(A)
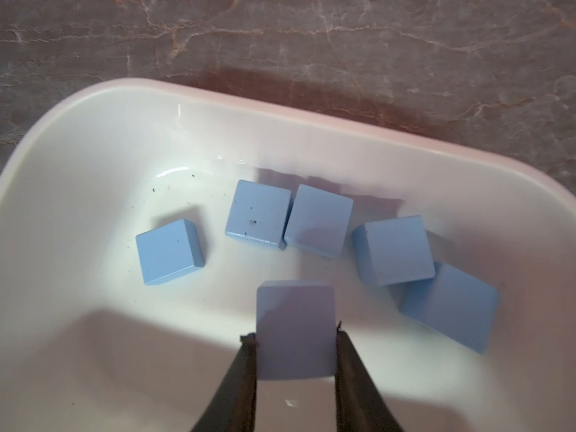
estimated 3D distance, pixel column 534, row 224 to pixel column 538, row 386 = 2.4 inches
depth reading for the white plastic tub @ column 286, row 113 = 4.0 inches
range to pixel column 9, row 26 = 8.1 inches
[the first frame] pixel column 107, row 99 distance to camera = 4.4 inches
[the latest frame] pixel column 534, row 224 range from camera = 3.9 inches
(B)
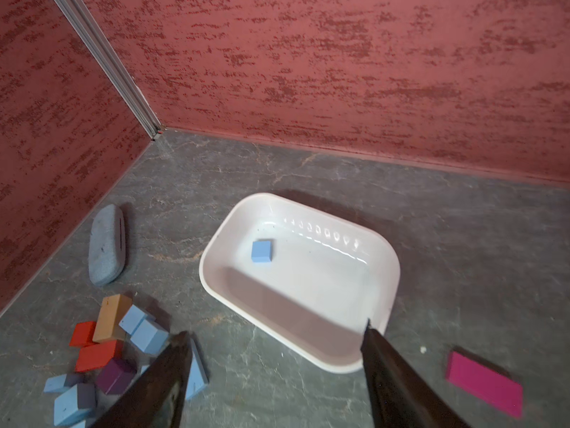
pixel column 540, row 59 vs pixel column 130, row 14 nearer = pixel column 540, row 59
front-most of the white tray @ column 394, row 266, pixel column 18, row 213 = the white tray @ column 394, row 266
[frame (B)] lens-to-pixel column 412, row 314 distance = 12.6 inches
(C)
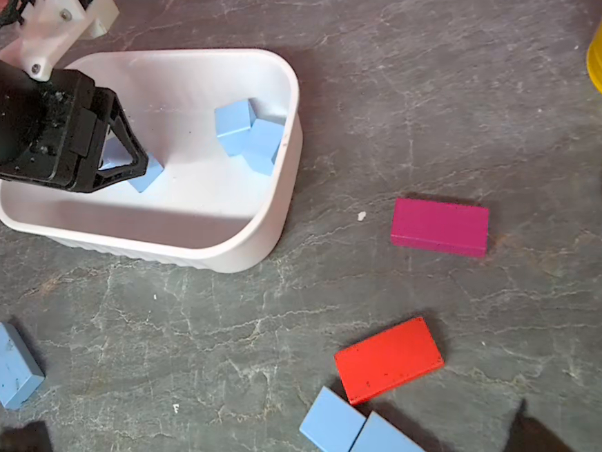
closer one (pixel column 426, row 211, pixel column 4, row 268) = pixel column 426, row 211
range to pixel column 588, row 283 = 11.8 inches
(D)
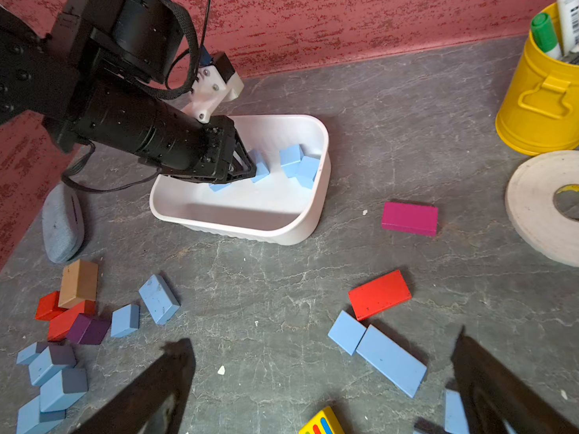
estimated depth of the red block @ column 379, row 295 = 10.7 inches
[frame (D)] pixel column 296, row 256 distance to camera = 13.5 inches
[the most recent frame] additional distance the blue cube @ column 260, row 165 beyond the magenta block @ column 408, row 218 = 4.1 inches
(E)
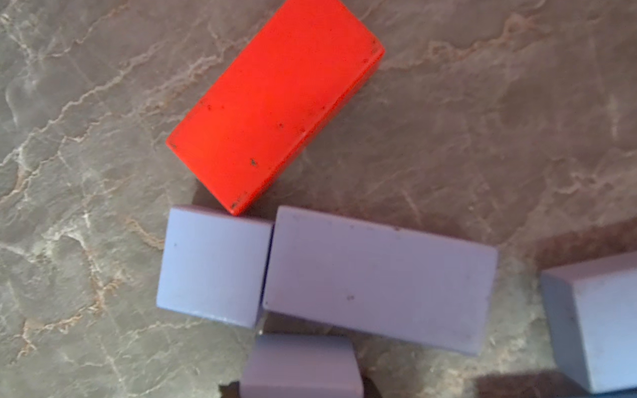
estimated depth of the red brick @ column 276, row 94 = 3.7 inches
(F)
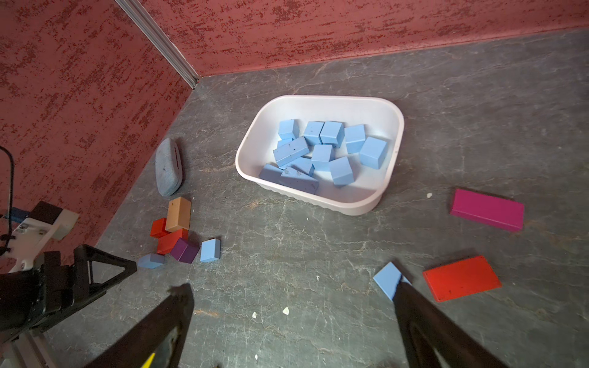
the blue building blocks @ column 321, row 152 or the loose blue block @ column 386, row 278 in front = the loose blue block
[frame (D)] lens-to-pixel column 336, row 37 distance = 17.7 inches
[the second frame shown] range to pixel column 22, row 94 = 16.9 inches
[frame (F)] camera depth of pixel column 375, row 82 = 15.6 inches
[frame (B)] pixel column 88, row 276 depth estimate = 16.9 inches
